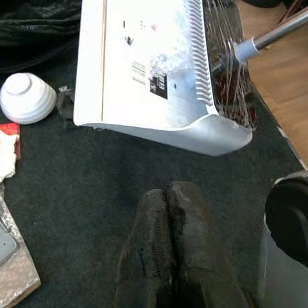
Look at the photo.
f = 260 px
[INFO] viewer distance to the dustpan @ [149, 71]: 13.1 inches
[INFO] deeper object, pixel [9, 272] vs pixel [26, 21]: pixel [26, 21]
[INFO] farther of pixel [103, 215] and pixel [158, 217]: pixel [103, 215]
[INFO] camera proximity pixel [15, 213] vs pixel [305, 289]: pixel [305, 289]
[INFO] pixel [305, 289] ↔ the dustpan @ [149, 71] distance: 11.9 inches
